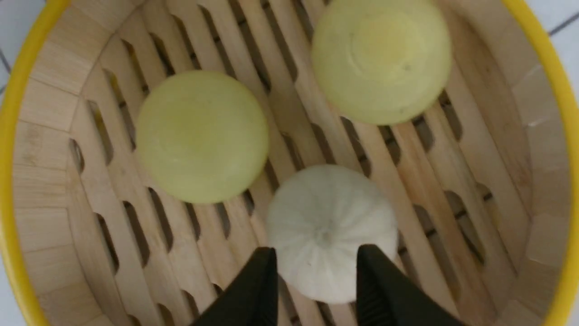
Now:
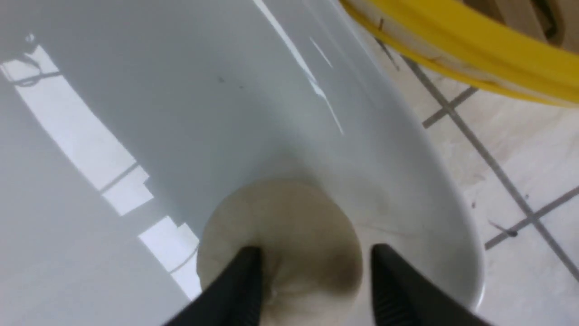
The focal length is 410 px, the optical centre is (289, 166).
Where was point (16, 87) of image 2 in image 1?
out of view
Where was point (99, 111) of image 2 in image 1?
out of view
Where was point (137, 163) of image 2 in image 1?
out of view
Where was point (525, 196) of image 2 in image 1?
out of view
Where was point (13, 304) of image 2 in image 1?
out of view
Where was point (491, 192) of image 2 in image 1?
out of view
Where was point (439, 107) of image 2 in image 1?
out of view
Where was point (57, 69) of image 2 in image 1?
out of view
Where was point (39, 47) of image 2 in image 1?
out of view
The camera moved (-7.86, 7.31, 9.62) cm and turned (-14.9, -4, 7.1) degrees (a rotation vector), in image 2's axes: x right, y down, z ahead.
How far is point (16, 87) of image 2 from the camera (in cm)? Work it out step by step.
Match in image 1: out of view, so can't triangulate
Estimated depth ≈ 15.5 cm
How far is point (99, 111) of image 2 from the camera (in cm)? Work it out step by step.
Match in image 1: out of view, so can't triangulate
Estimated depth ≈ 15.0 cm
